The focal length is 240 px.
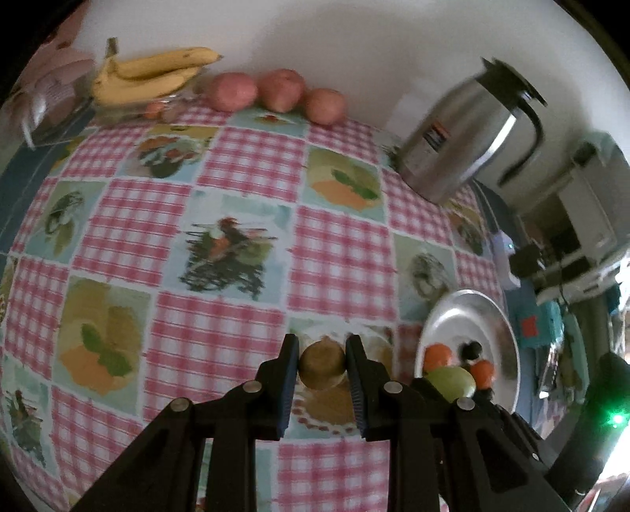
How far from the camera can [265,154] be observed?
27.3cm

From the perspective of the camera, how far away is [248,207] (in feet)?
0.794

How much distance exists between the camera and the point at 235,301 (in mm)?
205

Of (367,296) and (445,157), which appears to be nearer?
(367,296)

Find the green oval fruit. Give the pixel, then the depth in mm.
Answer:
(451, 381), 140 mm

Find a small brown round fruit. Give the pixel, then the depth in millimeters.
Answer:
[322,365], 104 millimeters

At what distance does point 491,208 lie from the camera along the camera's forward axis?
44.8cm

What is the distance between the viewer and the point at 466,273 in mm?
320

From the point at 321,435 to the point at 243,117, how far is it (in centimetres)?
41.4

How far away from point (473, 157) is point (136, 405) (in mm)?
487

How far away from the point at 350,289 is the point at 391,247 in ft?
0.274

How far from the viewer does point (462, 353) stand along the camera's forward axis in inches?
10.50

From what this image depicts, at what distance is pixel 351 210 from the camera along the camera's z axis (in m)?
0.284

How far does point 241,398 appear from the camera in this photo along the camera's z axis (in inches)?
2.74

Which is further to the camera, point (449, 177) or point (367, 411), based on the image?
point (449, 177)

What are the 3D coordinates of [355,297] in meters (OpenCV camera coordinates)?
(0.037, 0.020, 0.245)

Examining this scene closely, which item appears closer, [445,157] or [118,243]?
[118,243]

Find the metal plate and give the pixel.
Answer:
[469,315]

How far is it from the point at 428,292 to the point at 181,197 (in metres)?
0.310

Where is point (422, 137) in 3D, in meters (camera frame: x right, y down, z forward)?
(0.153, -0.206, 0.291)
